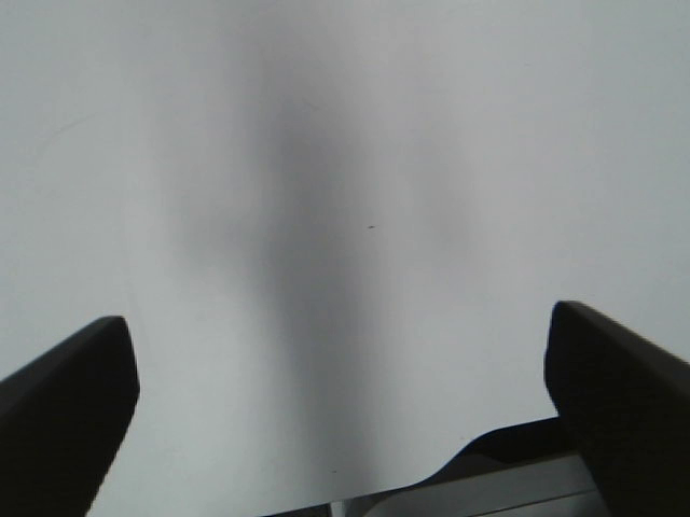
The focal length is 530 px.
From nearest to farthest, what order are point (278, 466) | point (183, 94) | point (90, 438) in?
1. point (90, 438)
2. point (183, 94)
3. point (278, 466)

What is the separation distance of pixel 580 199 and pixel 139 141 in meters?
0.255

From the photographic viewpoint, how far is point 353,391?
0.311 m

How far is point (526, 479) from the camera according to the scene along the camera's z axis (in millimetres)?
330

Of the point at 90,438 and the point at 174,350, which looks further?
the point at 174,350

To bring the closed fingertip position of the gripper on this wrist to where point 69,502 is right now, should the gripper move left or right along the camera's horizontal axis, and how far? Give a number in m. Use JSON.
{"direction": "left", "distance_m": 0.048}

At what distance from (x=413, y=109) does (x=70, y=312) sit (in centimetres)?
21.6

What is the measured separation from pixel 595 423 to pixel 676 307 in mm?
284

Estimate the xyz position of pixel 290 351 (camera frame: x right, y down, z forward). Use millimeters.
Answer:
(-30, 67, 303)

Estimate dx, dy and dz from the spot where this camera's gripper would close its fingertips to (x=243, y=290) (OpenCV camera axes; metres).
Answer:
(-0.056, -0.001, 0.175)

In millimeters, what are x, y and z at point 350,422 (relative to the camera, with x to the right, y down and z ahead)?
(5, 110, 312)

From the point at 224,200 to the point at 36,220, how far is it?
0.313 feet

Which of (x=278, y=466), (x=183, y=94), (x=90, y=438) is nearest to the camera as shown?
(x=90, y=438)

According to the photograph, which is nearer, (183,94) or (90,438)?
(90,438)

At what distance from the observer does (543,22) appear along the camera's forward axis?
31.0cm

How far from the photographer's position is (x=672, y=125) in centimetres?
32.7

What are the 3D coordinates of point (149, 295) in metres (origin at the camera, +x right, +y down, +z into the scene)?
(-0.105, 0.033, 0.289)

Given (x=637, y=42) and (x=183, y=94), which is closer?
(x=183, y=94)

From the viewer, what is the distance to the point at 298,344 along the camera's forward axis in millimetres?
303

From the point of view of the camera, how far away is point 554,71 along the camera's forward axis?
1.027 ft

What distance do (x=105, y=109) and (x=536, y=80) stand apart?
239 millimetres

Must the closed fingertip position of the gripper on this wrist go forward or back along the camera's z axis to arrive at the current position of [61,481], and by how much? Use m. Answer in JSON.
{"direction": "back", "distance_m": 0.029}

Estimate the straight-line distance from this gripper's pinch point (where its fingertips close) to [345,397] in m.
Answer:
0.200

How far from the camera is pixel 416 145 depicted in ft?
0.999

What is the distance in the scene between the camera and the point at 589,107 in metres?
0.318

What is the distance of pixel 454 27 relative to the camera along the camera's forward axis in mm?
302

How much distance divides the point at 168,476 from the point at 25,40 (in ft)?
0.793
